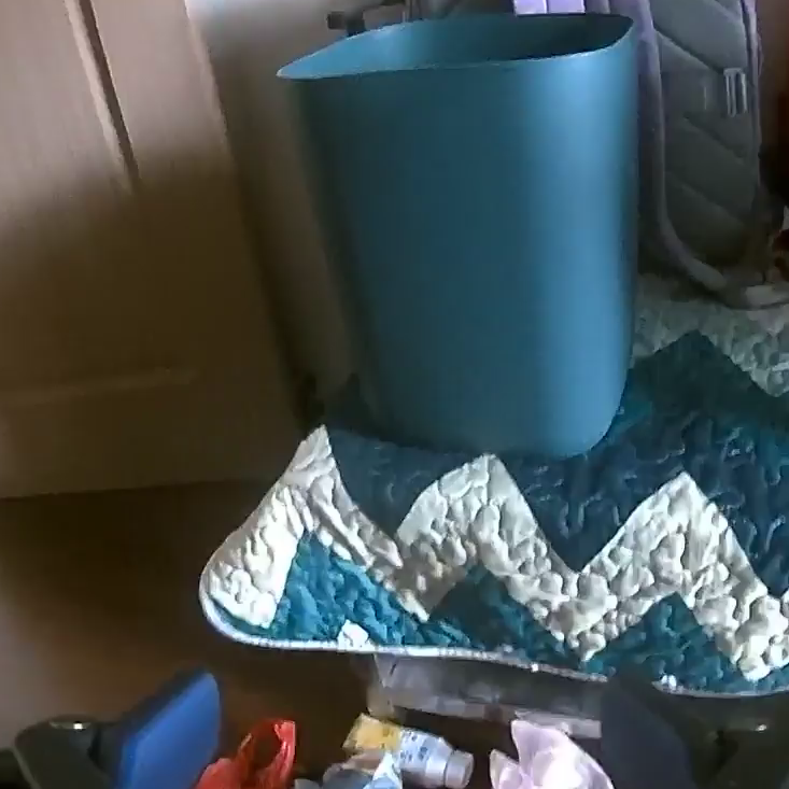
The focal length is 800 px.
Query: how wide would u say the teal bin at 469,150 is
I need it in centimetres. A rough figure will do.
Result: 21cm
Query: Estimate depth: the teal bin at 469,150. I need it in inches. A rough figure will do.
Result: 17in
